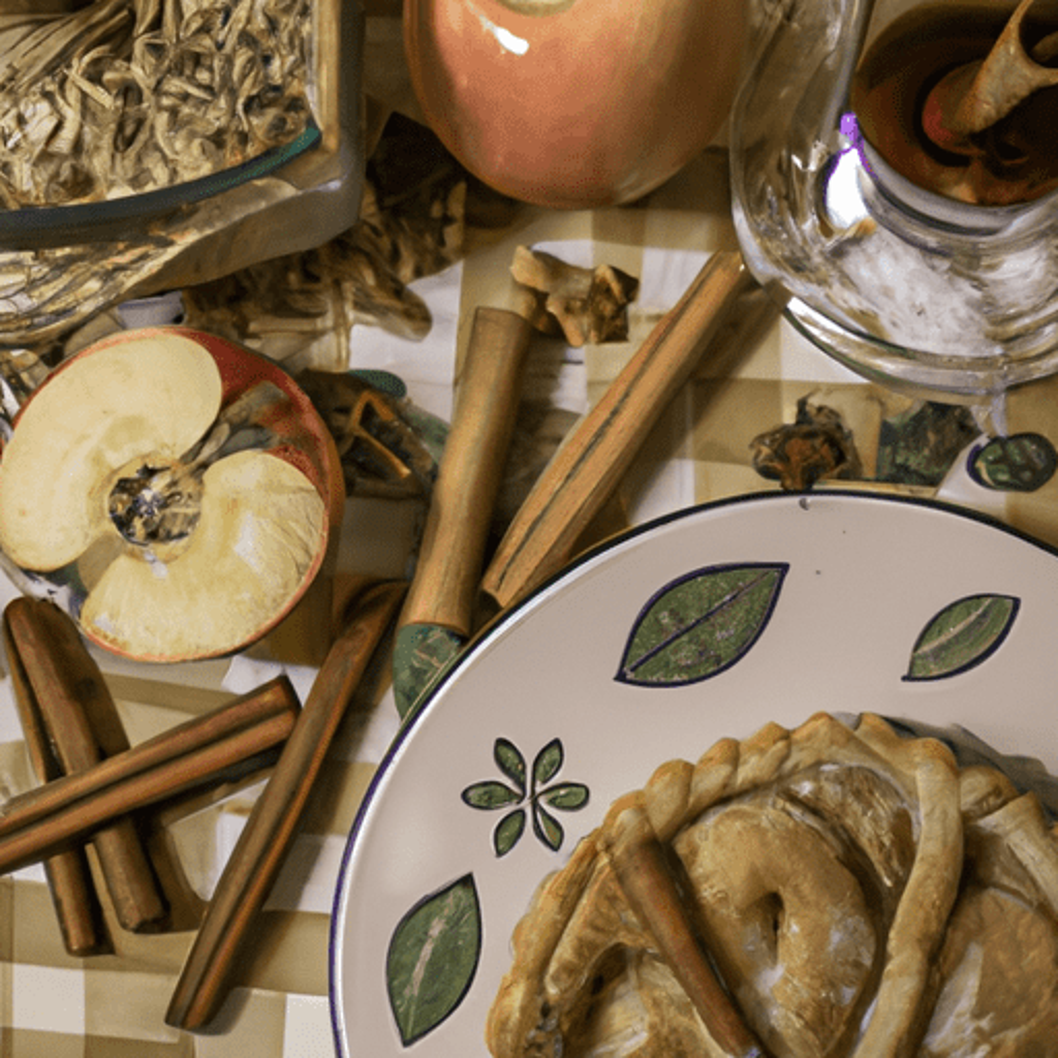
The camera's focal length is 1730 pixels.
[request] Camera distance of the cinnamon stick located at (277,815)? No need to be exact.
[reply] I'd say 33 cm.
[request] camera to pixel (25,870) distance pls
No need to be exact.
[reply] 35 cm.
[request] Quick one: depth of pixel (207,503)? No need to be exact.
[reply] Its depth is about 31 cm.
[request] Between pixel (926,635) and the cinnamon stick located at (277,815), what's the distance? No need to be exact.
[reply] Somewhere around 12 cm.
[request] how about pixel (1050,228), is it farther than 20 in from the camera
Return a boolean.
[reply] false
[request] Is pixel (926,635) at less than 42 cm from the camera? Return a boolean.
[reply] true
